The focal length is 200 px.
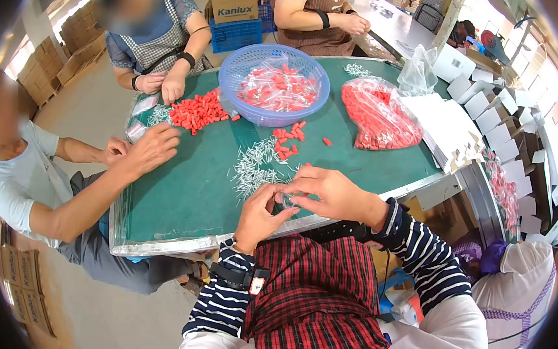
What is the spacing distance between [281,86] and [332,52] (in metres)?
0.462

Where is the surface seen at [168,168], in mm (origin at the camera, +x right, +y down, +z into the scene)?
(-277, -14, 445)

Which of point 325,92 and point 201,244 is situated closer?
point 201,244

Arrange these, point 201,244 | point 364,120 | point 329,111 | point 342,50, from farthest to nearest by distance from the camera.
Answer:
point 342,50
point 329,111
point 364,120
point 201,244

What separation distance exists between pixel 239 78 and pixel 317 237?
575 millimetres

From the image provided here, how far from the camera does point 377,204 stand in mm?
267

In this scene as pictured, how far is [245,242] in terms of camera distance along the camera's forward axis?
330mm

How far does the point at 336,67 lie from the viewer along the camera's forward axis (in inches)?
25.92

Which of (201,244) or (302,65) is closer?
(201,244)

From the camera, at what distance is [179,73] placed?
1.629ft

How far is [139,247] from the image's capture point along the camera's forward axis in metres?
0.348

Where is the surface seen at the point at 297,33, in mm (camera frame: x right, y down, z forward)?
(84, -628, 723)

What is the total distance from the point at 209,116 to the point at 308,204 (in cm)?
36.6

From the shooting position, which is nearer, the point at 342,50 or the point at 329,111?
the point at 329,111

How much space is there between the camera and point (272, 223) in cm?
34.3

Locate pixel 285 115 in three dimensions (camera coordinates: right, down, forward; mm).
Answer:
(15, -127, 419)

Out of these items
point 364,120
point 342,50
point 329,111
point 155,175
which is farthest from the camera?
point 342,50

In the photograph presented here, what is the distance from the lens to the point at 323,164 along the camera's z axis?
0.461m

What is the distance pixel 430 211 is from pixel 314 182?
4.604 ft

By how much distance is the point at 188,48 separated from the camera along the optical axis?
1.699ft

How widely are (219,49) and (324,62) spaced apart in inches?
68.21

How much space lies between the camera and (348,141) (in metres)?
0.493

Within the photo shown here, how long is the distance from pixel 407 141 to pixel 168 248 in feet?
2.153
